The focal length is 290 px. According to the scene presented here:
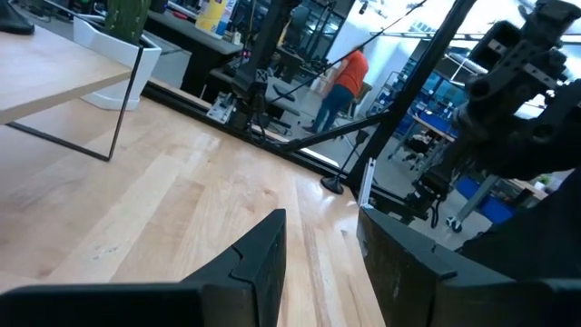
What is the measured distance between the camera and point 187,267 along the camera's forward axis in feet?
1.127

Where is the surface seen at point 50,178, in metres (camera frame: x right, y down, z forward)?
(-0.299, 0.014, 0.358)

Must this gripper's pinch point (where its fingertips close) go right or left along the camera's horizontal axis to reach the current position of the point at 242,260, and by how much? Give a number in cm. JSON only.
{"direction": "left", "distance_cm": 2.2}

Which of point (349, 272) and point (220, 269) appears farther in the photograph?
point (349, 272)

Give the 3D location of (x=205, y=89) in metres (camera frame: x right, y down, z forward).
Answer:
(-0.322, -0.286, 1.084)

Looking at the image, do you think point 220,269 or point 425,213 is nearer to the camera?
point 220,269

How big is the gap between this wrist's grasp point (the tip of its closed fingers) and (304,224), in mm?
458

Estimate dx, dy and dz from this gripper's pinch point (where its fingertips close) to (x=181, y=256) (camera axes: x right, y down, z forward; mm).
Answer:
(-144, 89, 243)

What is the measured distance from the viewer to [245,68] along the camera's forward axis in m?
0.720

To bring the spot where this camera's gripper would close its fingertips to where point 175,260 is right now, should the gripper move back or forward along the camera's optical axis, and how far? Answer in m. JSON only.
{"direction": "forward", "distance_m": 0.235}

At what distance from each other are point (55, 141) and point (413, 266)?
1.695 feet

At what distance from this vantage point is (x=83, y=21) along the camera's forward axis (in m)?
0.505

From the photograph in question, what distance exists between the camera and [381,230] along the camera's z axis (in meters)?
0.084

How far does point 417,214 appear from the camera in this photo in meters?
0.926

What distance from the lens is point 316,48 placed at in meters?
4.127

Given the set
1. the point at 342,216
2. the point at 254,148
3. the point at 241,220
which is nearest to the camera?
the point at 241,220

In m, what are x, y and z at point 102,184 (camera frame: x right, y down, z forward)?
(-0.256, 0.024, 0.391)

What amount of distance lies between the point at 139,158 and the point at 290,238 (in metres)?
0.285

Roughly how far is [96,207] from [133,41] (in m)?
0.364

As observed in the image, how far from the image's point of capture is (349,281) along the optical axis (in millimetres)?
471

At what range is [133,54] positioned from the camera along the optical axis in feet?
1.758

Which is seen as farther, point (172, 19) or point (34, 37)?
point (172, 19)

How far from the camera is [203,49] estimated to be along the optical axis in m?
1.024

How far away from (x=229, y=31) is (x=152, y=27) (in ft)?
1.278

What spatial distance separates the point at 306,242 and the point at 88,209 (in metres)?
0.321

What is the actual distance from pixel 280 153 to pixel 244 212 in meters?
0.330

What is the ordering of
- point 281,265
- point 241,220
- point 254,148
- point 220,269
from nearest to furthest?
point 220,269 → point 281,265 → point 241,220 → point 254,148
